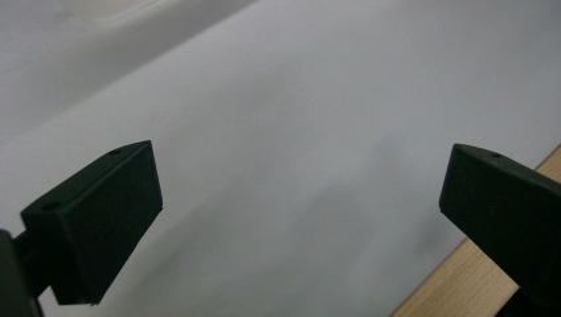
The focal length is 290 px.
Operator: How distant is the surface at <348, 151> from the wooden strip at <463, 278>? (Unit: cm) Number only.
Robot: 6.8
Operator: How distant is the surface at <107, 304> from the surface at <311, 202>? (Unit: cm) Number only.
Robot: 8.7
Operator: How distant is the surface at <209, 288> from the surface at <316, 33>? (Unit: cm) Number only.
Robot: 14.1
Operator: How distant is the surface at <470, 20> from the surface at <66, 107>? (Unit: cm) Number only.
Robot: 22.8
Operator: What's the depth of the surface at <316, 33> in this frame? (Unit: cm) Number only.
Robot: 16.3
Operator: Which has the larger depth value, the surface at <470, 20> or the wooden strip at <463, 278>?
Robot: surface at <470, 20>
